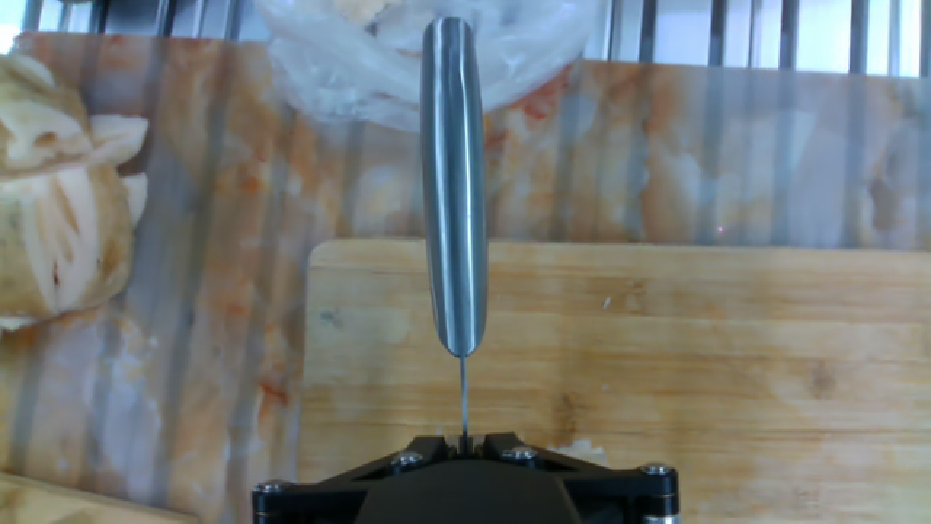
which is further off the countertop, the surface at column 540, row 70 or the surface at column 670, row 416 surface at column 540, row 70
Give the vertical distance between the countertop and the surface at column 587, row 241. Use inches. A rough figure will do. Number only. 0
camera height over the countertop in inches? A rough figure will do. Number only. 14
